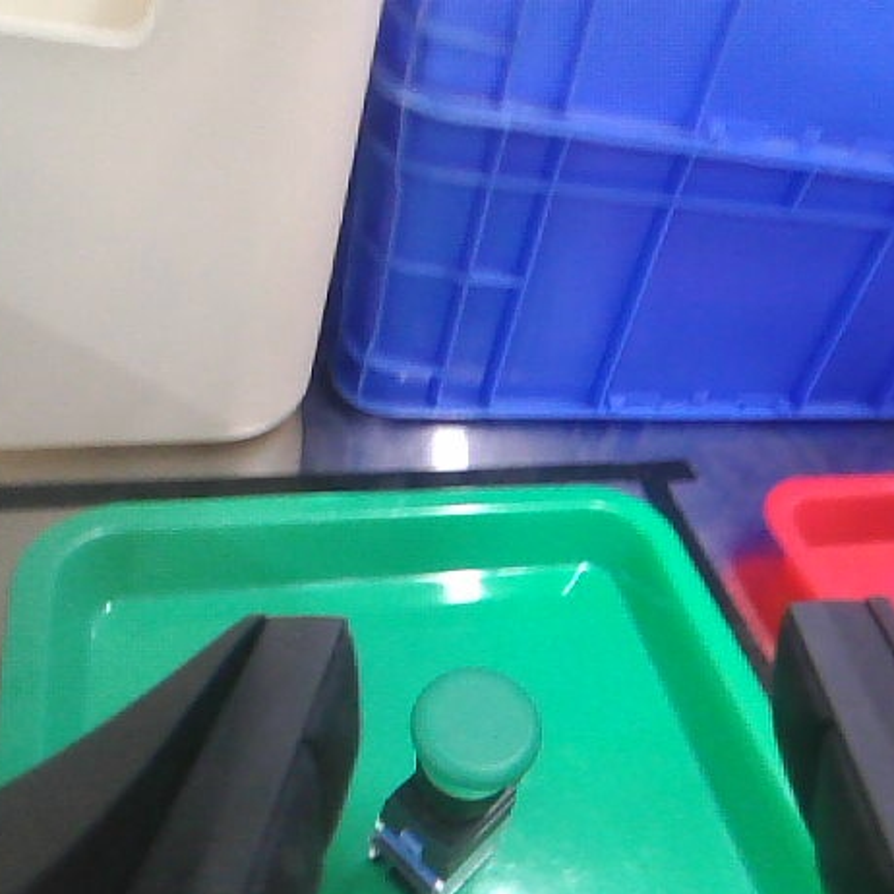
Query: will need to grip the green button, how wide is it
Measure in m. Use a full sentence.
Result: The real width of the green button is roughly 0.035 metres.
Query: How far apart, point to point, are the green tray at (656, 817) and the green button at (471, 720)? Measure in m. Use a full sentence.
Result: The direct distance between the green tray at (656, 817) and the green button at (471, 720) works out to 0.115 metres.
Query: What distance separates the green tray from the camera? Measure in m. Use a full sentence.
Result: From the viewpoint of this photo, the green tray is 0.350 metres away.
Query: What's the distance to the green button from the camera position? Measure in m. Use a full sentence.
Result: From the lens, the green button is about 0.272 metres away.
